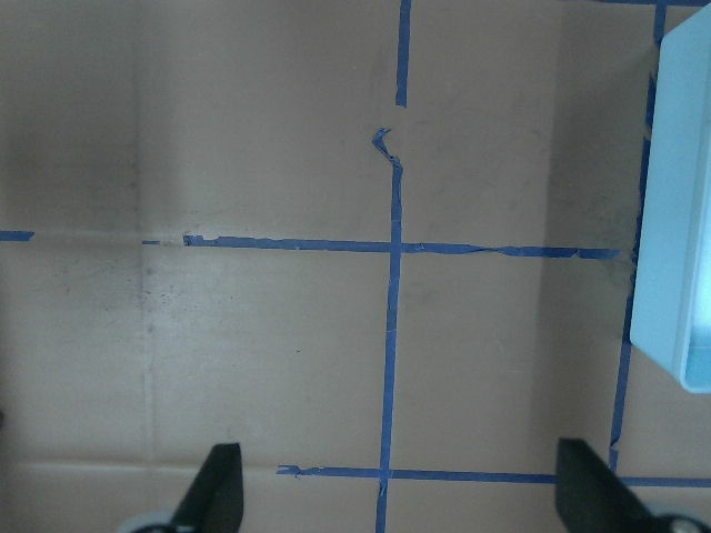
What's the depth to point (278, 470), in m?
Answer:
0.543
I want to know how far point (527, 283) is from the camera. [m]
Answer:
0.512
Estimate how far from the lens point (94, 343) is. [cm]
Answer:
52.5
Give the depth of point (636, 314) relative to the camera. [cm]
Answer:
50.8
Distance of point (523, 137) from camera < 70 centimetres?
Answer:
yes
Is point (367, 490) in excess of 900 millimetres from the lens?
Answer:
no
